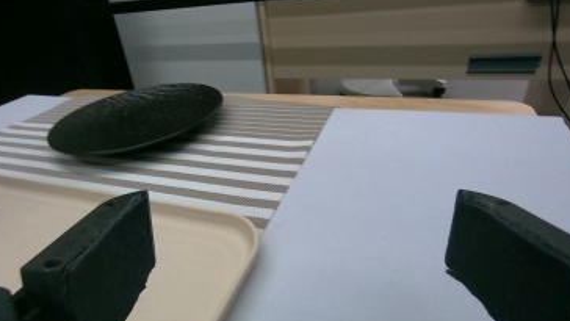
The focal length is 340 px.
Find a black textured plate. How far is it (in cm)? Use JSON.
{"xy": [140, 116], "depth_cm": 44.2}
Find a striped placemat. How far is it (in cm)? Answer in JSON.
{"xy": [226, 169], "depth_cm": 32.0}
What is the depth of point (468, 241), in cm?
8.9
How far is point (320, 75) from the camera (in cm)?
146.9
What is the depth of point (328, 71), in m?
1.446
